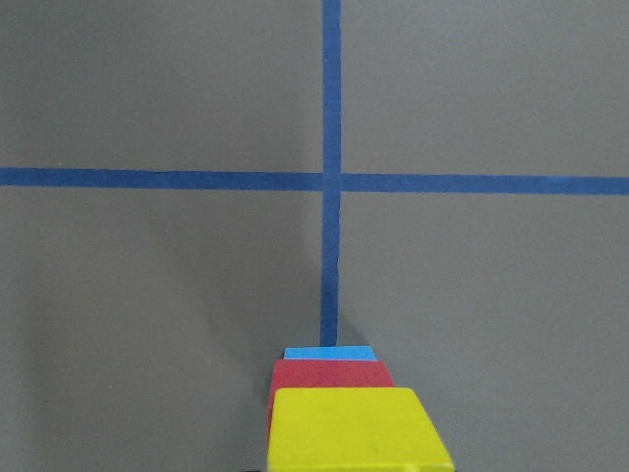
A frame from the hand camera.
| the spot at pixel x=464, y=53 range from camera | 26.1cm |
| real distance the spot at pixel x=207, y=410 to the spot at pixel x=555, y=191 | 23.1cm |
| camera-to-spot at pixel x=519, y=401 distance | 28.0cm |
